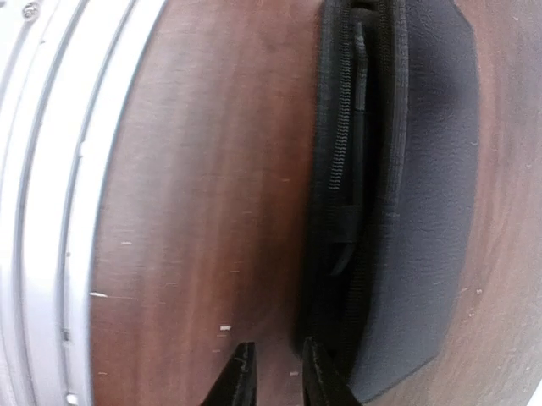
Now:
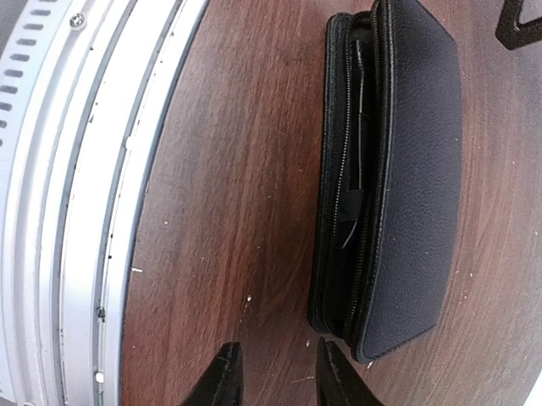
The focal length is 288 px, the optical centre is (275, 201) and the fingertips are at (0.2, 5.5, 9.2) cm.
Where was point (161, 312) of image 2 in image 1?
[128, 339]
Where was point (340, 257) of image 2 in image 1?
[333, 283]
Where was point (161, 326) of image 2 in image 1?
[129, 354]
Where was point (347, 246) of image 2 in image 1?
[340, 272]
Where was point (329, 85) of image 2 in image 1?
[323, 76]
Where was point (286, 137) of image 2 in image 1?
[269, 140]
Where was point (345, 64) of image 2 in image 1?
[343, 50]
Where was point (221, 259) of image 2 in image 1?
[191, 284]
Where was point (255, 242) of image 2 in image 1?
[231, 265]
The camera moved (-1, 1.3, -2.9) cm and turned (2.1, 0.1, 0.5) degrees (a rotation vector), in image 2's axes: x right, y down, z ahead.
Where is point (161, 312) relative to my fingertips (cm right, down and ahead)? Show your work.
Match in image 1: (128, 339)
Lens distortion: too large to triangulate
Estimated depth ≈ 15.4 cm
Right of the camera ≈ -6.8 cm
Down from the camera ≈ 6.7 cm
From the fingertips = (right, down, depth) - fingertips = (-6.8, 6.7, 15.4) - (0.2, 5.5, 9.2) = (-7.0, 1.2, 6.2) cm
If I closed now, would that point be between the fingertips? no
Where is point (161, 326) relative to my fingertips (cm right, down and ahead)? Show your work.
Match in image 1: (129, 354)
Lens distortion: too large to triangulate
Estimated depth ≈ 15.4 cm
Right of the camera ≈ -6.9 cm
Down from the camera ≈ 7.6 cm
From the fingertips = (right, down, depth) - fingertips = (-6.9, 7.6, 15.4) - (0.2, 5.5, 9.2) = (-7.1, 2.1, 6.2) cm
If I closed now, would that point be between the fingertips? no
